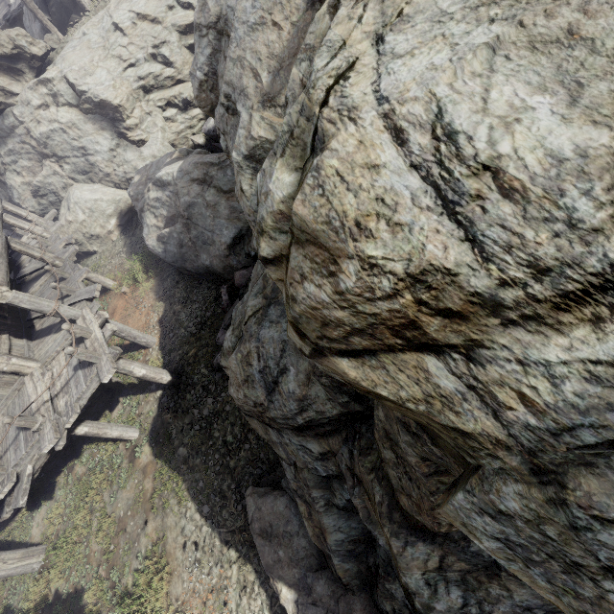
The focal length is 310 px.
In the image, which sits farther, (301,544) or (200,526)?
(200,526)

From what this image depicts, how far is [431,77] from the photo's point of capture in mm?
1048

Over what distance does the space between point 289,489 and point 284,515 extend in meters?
0.60

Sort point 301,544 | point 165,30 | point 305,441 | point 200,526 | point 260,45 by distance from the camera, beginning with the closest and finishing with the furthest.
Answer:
1. point 260,45
2. point 305,441
3. point 301,544
4. point 200,526
5. point 165,30

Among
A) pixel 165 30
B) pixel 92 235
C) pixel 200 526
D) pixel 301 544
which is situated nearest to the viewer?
pixel 301 544

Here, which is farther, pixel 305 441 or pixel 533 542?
pixel 305 441

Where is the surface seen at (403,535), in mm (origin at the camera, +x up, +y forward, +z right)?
(-2374, 3186, 1000)

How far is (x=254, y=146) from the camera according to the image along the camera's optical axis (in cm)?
325

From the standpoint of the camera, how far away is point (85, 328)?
28.4ft

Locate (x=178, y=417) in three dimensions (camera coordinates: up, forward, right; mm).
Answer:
(-3404, 9430, -3934)

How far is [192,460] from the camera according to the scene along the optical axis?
8617 millimetres

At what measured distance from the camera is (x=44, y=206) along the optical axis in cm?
1683

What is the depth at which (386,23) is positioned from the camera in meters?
1.29

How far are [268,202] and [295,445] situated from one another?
4.82m

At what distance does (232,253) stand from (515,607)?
9153 millimetres

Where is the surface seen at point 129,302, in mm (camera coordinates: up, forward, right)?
(184, 13102, -7595)

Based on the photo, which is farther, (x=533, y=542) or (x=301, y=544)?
(x=301, y=544)

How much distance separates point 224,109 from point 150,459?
970cm

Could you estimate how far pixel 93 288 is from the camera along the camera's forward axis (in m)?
10.2

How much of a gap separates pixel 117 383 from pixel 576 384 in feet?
42.6

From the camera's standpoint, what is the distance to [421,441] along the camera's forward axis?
2.28m

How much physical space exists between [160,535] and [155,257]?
988 cm

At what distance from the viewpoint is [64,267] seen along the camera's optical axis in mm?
12164
